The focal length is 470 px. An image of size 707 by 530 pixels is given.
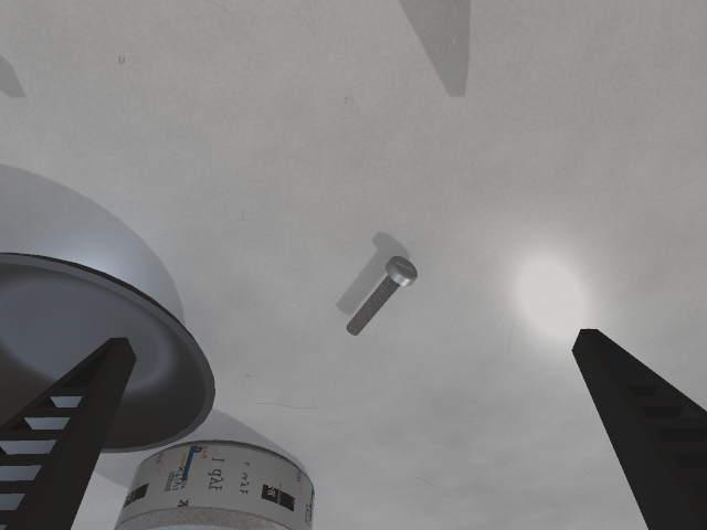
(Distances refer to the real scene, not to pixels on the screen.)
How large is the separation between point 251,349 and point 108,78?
96 millimetres

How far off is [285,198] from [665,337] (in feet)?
0.46

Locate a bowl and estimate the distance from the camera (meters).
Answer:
(77,324), 0.153 meters

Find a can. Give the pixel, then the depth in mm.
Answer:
[218, 490], 184 mm

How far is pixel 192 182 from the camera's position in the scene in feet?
0.41

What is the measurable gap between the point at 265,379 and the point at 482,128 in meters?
0.12

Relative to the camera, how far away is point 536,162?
121 mm

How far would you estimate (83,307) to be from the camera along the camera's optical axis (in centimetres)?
14.8

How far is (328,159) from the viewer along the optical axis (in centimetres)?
12.1

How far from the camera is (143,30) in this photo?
10.2 cm

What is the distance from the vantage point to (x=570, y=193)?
0.417ft

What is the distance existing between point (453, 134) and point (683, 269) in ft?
0.29

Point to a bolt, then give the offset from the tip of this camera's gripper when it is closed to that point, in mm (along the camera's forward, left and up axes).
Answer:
(396,277), offset (33, -12, 13)

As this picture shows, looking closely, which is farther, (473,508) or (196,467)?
(473,508)

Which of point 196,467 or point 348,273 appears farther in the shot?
point 196,467

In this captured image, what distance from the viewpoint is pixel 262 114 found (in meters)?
0.11

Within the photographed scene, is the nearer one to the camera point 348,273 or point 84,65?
point 84,65

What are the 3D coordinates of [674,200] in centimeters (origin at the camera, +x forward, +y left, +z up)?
(12.9, -8.8, 1.8)

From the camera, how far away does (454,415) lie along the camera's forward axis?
193mm

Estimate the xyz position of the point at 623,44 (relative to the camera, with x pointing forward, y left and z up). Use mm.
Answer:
(104, -60, 49)
